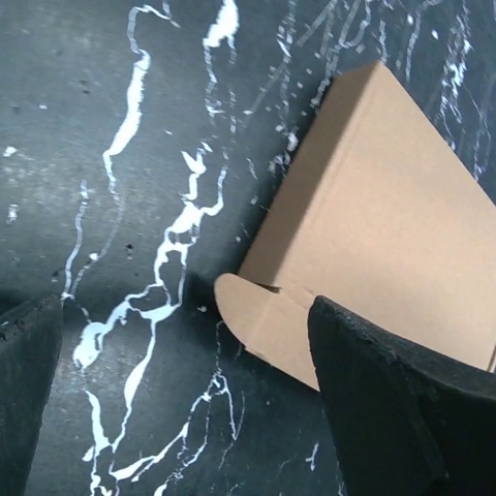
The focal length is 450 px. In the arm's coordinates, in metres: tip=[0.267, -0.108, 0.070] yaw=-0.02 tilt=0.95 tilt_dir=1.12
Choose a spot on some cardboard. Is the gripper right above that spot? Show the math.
Cardboard: pixel (385, 237)
Spot straight below the gripper: (120, 287)
Offset right in the image: about 0.133 m
Offset up in the image: about 0.023 m
Image right, in the arm's axes = (cos(yaw), sin(yaw)) = (cos(-0.02), sin(-0.02)) = (1.000, -0.020)
Image up, in the arm's axes = (-sin(yaw), cos(yaw)) = (0.020, 1.000)
Move = offset right * image right + offset up * image up = 0.133 * (1.000, -0.020) + 0.023 * (0.020, 1.000) = (0.133, 0.020) m
Goal = tip + move = (0.267, -0.108) + (0.133, 0.020) = (0.400, -0.088) m
Distance to move = sqrt(0.133^2 + 0.020^2) = 0.134 m
Lined up (within 0.02 m)? 0.134 >= 0.02, so no
